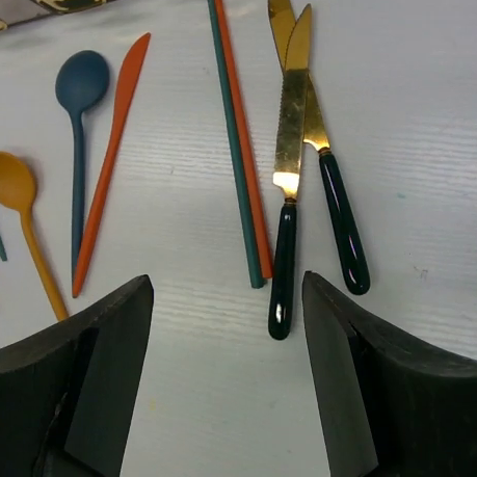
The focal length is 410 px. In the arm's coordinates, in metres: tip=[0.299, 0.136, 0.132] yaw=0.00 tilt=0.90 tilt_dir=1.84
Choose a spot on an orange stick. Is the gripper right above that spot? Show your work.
Orange stick: at (237, 102)
Spot straight below the gripper: (286, 260)
Error right in the picture ≈ -0.029 m
Error up in the picture ≈ 0.094 m
Picture right, in the arm's axes = (cos(yaw), sin(yaw)) = (cos(0.00), sin(0.00)) = (1.000, 0.000)
Picture up, in the arm's axes = (-sin(yaw), cos(yaw)) = (0.000, 1.000)
Move = error right × picture right + error up × picture up = -0.029 × (1.000, 0.000) + 0.094 × (0.000, 1.000) = (-0.029, 0.094) m
Target = tip + move = (0.299, 0.136) + (-0.029, 0.094) = (0.270, 0.230) m
Length of the move = √((-0.029)² + 0.094²) = 0.098 m
Lined up (within 0.02 m)? 0.098 ≥ 0.02, so no
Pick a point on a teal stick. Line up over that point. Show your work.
Teal stick: at (233, 134)
Spot straight below the gripper: (286, 260)
Error right in the picture ≈ -0.032 m
Error up in the picture ≈ 0.075 m
Picture right, in the arm's axes = (cos(yaw), sin(yaw)) = (cos(0.00), sin(0.00)) = (1.000, 0.000)
Picture up, in the arm's axes = (-sin(yaw), cos(yaw)) = (0.000, 1.000)
Move = error right × picture right + error up × picture up = -0.032 × (1.000, 0.000) + 0.075 × (0.000, 1.000) = (-0.032, 0.075) m
Target = tip + move = (0.299, 0.136) + (-0.032, 0.075) = (0.267, 0.211) m
Length of the move = √((-0.032)² + 0.075²) = 0.082 m
Lined up before moving (within 0.02 m)? 0.082 ≥ 0.02, so no
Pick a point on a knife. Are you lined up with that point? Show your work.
Knife: at (295, 74)
Spot straight below the gripper: (286, 260)
Error right in the picture ≈ 0.007 m
Error up in the picture ≈ 0.106 m
Picture right, in the arm's axes = (cos(yaw), sin(yaw)) = (cos(0.00), sin(0.00)) = (1.000, 0.000)
Picture up, in the arm's axes = (-sin(yaw), cos(yaw)) = (0.000, 1.000)
Move = error right × picture right + error up × picture up = 0.007 × (1.000, 0.000) + 0.106 × (0.000, 1.000) = (0.007, 0.106) m
Target = tip + move = (0.299, 0.136) + (0.007, 0.106) = (0.306, 0.242) m
Length of the move = √(0.007² + 0.106²) = 0.106 m
Lined up (within 0.02 m)? 0.106 ≥ 0.02, so no
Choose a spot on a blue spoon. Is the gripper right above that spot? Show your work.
Blue spoon: at (83, 79)
Spot straight below the gripper: (286, 260)
Error right in the picture ≈ -0.136 m
Error up in the picture ≈ 0.120 m
Picture right, in the arm's axes = (cos(yaw), sin(yaw)) = (cos(0.00), sin(0.00)) = (1.000, 0.000)
Picture up, in the arm's axes = (-sin(yaw), cos(yaw)) = (0.000, 1.000)
Move = error right × picture right + error up × picture up = -0.136 × (1.000, 0.000) + 0.120 × (0.000, 1.000) = (-0.136, 0.120) m
Target = tip + move = (0.299, 0.136) + (-0.136, 0.120) = (0.163, 0.256) m
Length of the move = √((-0.136)² + 0.120²) = 0.181 m
Lined up (within 0.02 m)? 0.181 ≥ 0.02, so no
